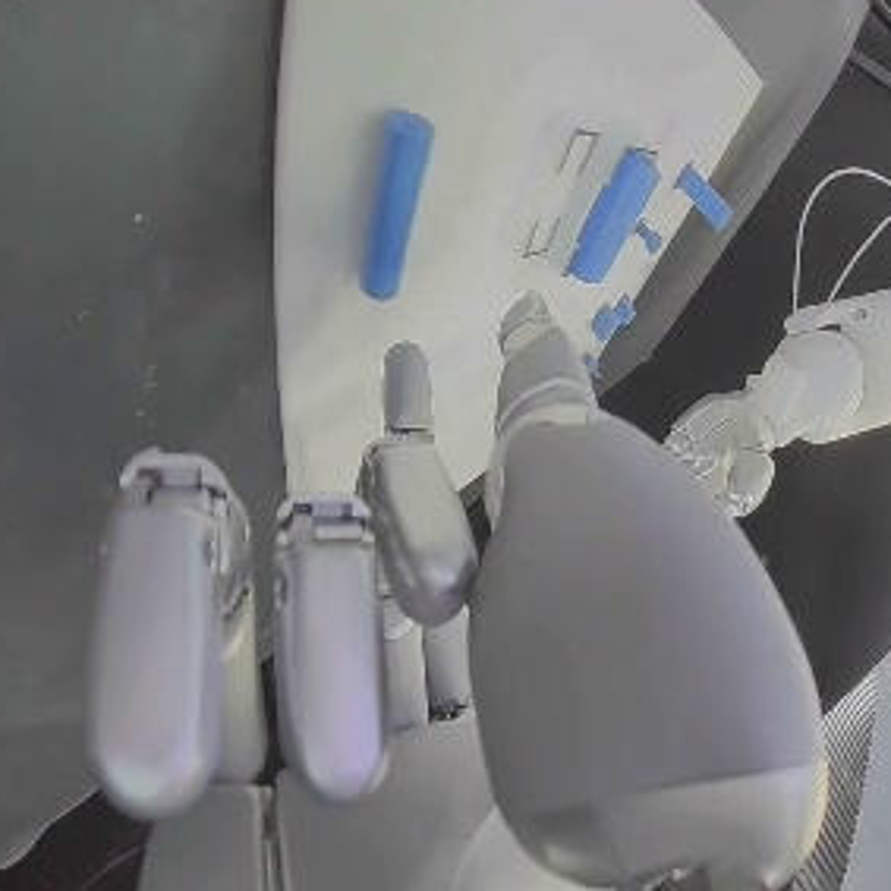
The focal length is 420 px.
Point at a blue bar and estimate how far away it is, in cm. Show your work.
Position in the image: (398, 203)
Edges: (384, 301), (410, 114)
Span in pixels = √((410 − 384)² + (301 − 114)²) = 189 px
Actual span ≈ 5.0 cm
Depth = focal length × actual span ÷ span in pixels = 420 × 5.0 ÷ 189 = 11.1 cm
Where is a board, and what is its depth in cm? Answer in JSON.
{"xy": [385, 26], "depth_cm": 8.4}
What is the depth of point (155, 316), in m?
0.094
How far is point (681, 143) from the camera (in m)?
0.239
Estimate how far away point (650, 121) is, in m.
0.197
